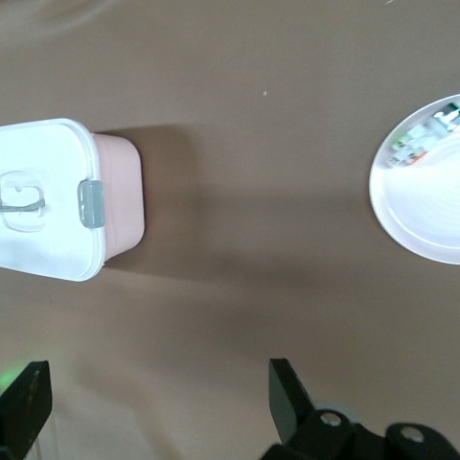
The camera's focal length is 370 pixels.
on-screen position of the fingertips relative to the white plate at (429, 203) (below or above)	below
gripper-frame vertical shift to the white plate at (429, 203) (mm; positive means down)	-61
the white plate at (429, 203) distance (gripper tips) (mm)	406
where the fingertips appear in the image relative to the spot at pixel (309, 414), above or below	above
